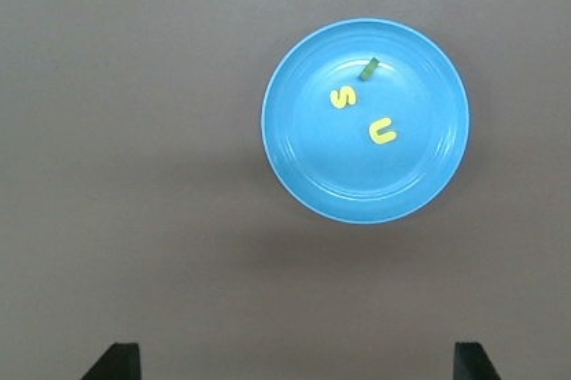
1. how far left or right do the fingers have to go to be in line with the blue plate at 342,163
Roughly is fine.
right: 2 centimeters
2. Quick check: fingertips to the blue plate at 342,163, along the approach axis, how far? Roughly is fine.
37 centimeters
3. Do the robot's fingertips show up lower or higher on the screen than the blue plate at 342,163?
lower
